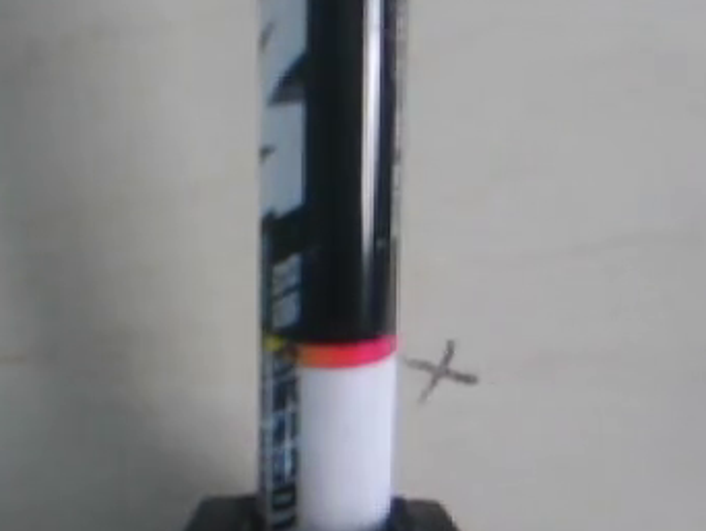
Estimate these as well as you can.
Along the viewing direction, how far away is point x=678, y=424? It's 13.4cm away.
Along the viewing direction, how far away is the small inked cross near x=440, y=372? It's 13.0cm away.
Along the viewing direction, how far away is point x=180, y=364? It's 12.8cm away.
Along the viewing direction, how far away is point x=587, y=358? It's 13.2cm away.
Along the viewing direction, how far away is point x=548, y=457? It's 13.3cm away.
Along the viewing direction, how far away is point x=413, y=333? It's 12.9cm away.
